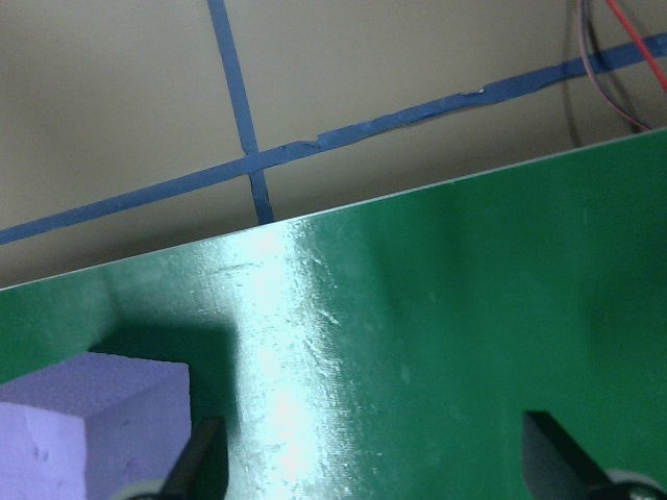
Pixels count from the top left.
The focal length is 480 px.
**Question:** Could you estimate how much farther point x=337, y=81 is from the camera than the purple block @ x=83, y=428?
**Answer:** Point x=337, y=81 sits 8.8 centimeters further back.

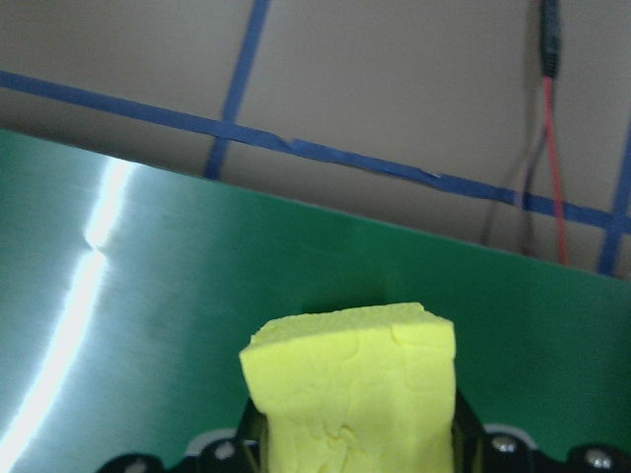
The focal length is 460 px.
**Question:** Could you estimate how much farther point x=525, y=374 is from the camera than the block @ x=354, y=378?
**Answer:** Point x=525, y=374 sits 7.0 centimeters further back.

